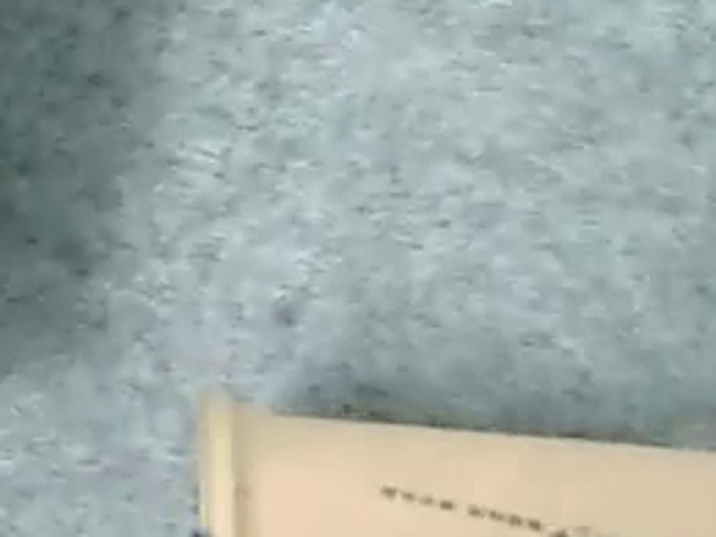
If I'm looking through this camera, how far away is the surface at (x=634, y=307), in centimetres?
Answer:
19
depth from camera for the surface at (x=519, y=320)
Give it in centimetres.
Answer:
19
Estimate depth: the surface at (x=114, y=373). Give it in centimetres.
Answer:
19
